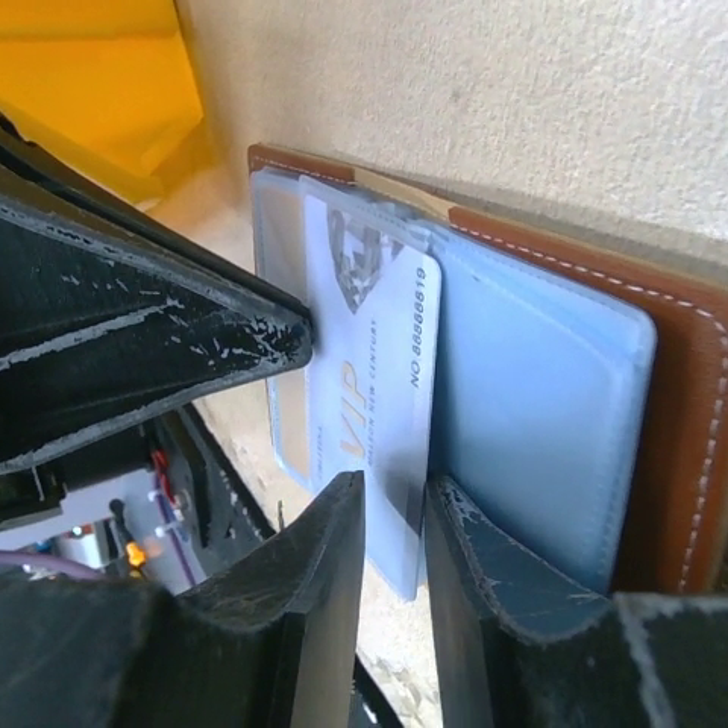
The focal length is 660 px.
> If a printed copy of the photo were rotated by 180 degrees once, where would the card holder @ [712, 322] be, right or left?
Left
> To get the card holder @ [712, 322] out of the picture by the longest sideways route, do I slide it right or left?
Left
